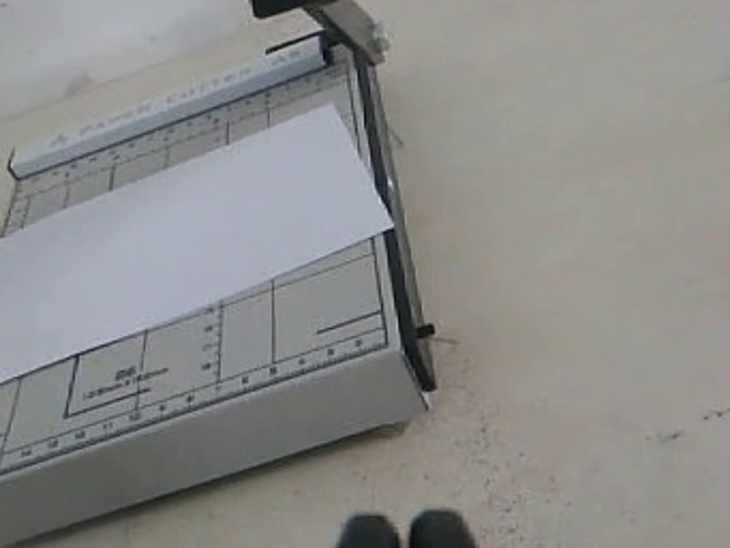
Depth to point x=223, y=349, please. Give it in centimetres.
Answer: 37.0
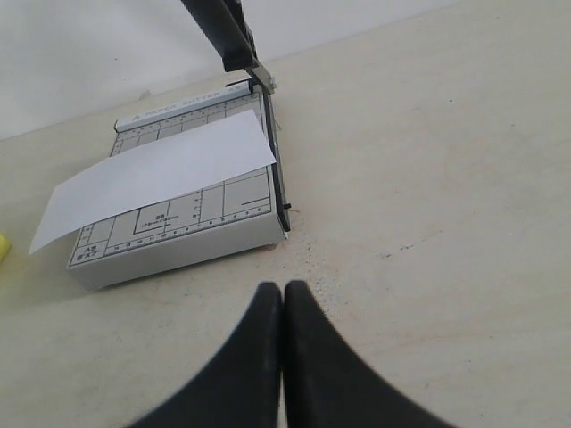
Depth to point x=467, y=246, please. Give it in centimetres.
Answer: 31.2
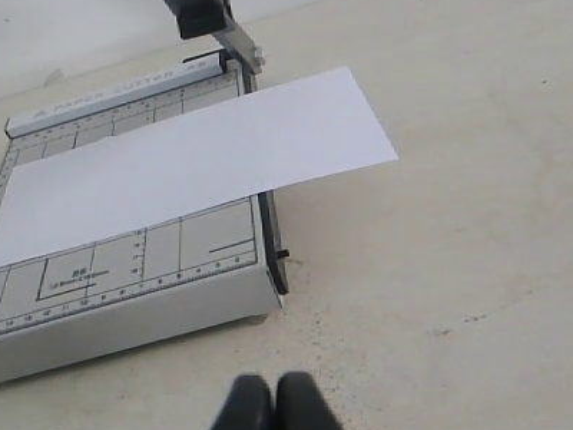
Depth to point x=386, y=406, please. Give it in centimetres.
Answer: 30.5
